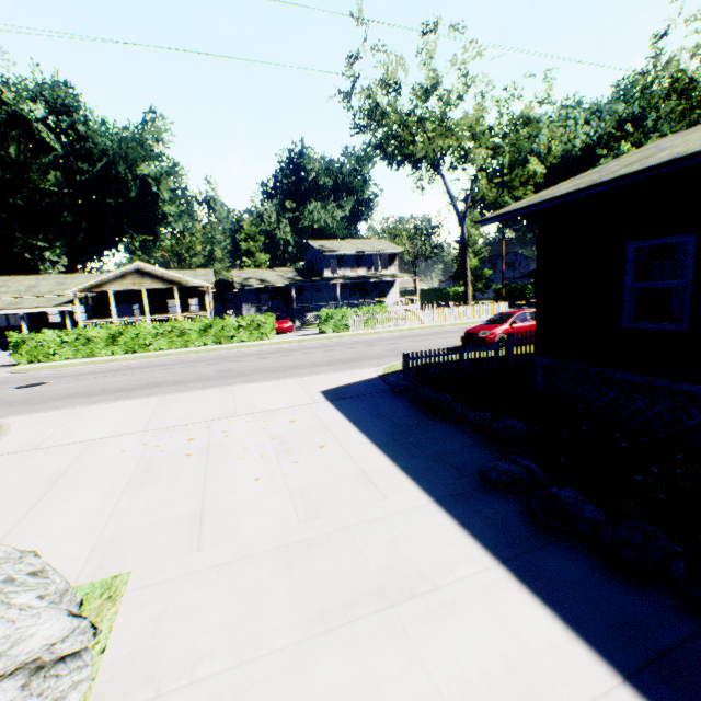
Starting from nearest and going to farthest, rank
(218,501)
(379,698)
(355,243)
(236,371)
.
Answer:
(379,698), (218,501), (236,371), (355,243)

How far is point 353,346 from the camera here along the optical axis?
19688mm

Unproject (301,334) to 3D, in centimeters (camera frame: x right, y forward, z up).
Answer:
(-385, 2766, 125)

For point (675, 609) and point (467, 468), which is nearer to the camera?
point (675, 609)

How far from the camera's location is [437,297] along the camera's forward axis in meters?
68.8

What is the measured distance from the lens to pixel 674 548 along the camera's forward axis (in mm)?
3818

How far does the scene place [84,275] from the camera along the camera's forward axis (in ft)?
121

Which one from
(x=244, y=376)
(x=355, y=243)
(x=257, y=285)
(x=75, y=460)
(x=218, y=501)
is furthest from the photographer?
(x=355, y=243)

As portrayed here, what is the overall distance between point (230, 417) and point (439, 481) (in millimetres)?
5726

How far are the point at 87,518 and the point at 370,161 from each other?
207ft

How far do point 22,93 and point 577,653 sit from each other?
69.8 metres

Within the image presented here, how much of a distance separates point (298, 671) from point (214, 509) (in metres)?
2.75

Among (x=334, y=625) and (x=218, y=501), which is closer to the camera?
(x=334, y=625)

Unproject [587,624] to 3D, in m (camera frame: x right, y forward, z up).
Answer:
(2.05, 3.03, -2.37)

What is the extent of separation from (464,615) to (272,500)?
2.99 meters

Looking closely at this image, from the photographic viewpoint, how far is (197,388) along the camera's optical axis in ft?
40.3

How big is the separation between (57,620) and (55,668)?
0.33 meters

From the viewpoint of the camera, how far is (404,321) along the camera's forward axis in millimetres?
28062

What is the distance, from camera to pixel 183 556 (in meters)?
4.15

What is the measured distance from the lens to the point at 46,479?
6316mm

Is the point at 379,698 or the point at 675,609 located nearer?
the point at 379,698

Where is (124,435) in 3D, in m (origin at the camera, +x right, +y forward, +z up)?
(-5.32, 8.24, -2.00)

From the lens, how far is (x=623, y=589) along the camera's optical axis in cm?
334
